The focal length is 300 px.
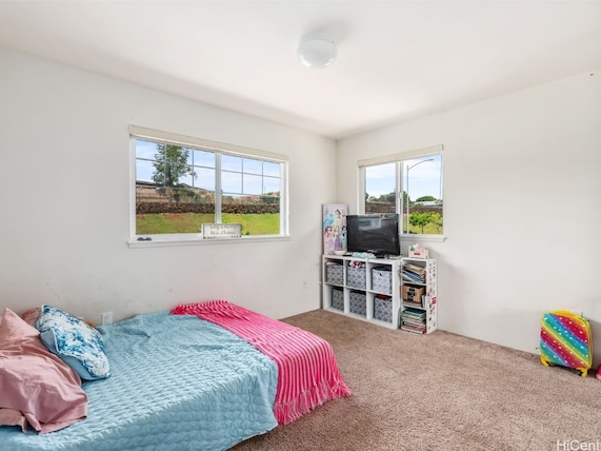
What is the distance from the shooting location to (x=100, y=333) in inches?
92.5

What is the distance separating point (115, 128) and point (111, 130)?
40 millimetres

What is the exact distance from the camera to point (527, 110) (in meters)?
2.79

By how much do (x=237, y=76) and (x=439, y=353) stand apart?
3.09 meters

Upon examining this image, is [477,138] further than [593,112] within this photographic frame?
Yes

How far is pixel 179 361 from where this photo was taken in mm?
1906

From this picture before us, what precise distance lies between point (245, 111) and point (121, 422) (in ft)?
9.81

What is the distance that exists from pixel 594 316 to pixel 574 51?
209 cm

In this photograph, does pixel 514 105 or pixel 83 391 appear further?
pixel 514 105

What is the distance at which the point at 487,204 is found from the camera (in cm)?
307

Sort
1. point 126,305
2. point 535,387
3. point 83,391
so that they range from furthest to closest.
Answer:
point 126,305 > point 535,387 > point 83,391

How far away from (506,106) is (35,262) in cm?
428

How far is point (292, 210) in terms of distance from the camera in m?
4.01

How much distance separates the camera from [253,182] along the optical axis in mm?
3745

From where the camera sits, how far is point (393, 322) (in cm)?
348

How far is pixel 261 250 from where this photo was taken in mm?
3680

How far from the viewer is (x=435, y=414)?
1927mm

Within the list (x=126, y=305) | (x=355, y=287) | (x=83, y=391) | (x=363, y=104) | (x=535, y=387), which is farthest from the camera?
(x=355, y=287)

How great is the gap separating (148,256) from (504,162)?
3534 mm

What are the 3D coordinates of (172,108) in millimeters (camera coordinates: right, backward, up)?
(-1249, -2996, 1145)

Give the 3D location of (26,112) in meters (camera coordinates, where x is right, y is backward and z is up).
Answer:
(-2.03, -2.30, 0.84)

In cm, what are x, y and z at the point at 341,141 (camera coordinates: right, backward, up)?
(62, -455, 125)

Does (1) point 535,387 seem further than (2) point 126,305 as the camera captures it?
No
